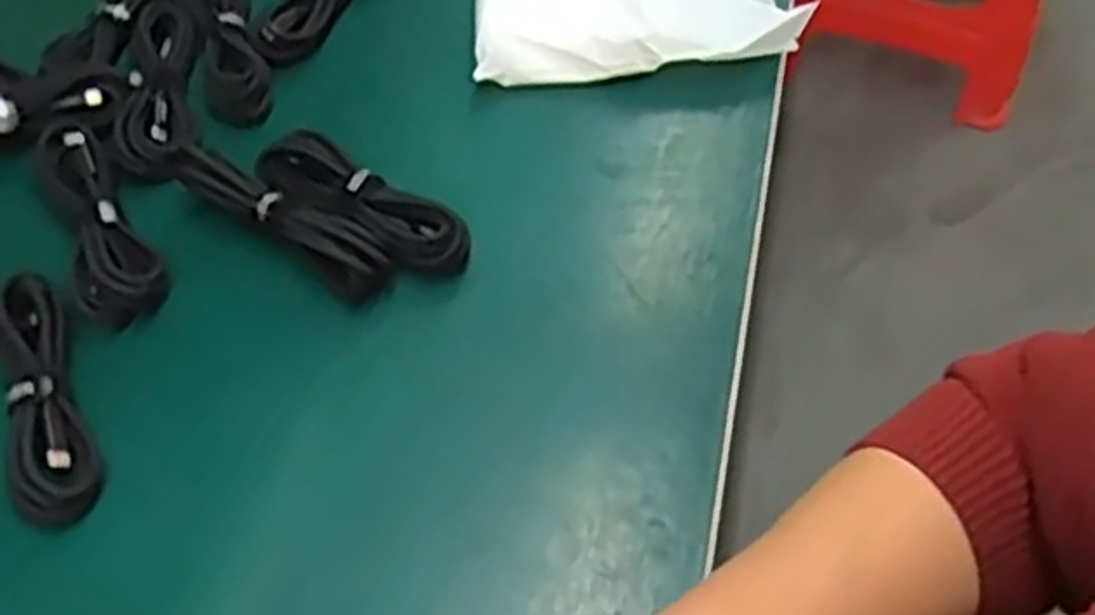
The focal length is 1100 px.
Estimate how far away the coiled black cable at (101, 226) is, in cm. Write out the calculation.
Endpoints: (44, 131), (146, 318)
True span: about 9.5 cm
Apparent span = sqrt((146 - 44)^2 + (318 - 131)^2) = 213 px
Depth = focal length * true span / apparent span = 1100 * 9.5 / 213 = 49.1 cm
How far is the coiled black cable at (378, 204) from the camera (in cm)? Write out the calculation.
Endpoints: (266, 148), (468, 264)
True span: about 10.7 cm
Apparent span = sqrt((468 - 266)^2 + (264 - 148)^2) = 233 px
Depth = focal length * true span / apparent span = 1100 * 10.7 / 233 = 50.5 cm
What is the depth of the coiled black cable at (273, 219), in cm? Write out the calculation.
Endpoints: (185, 148), (385, 288)
True span: about 10.8 cm
Apparent span = sqrt((385 - 185)^2 + (288 - 148)^2) = 244 px
Depth = focal length * true span / apparent span = 1100 * 10.8 / 244 = 48.7 cm
